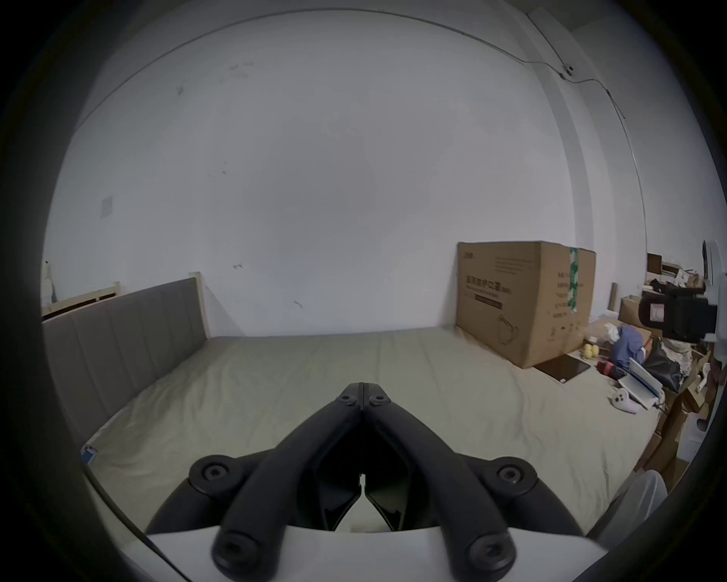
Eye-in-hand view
shallower of point x=239, y=410 and point x=298, y=141:
point x=239, y=410
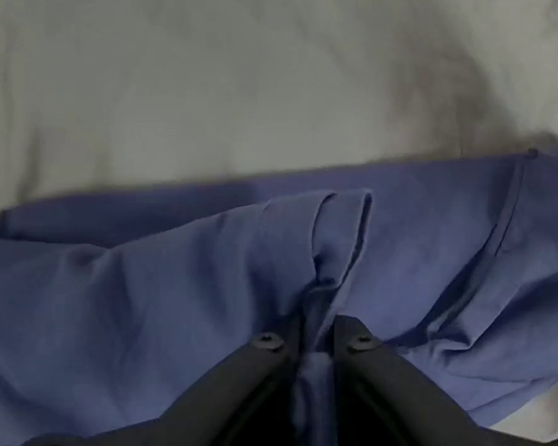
shallower of point x=102, y=18 and point x=117, y=371:
point x=117, y=371
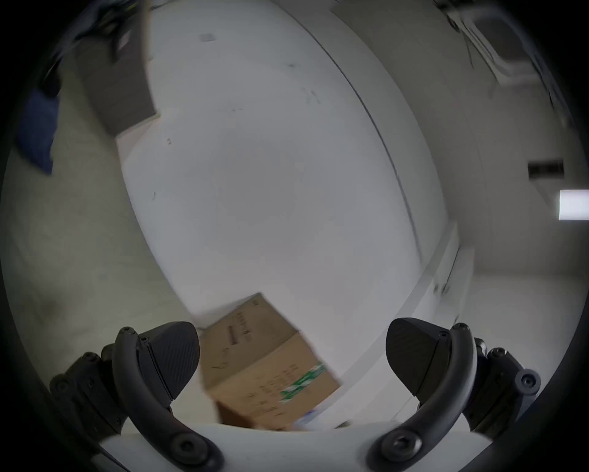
shallower of point x=432, y=211 and point x=414, y=198:
point x=414, y=198
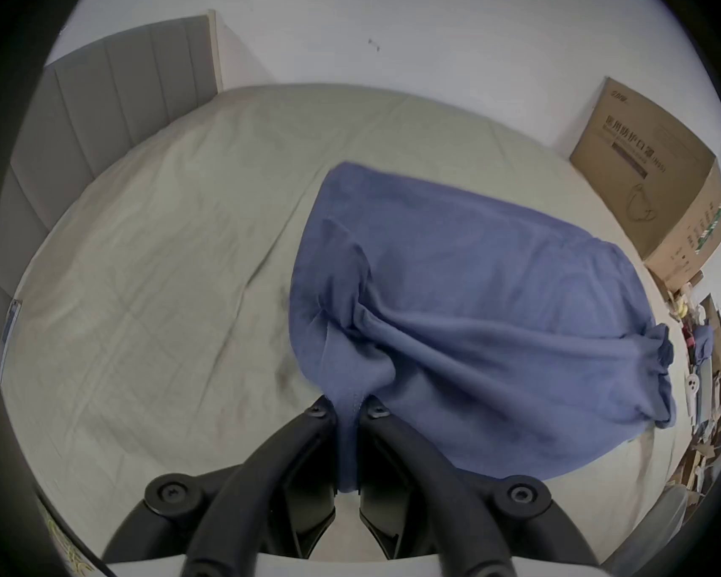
shallower of point x=163, y=212 and point x=285, y=315:
point x=285, y=315
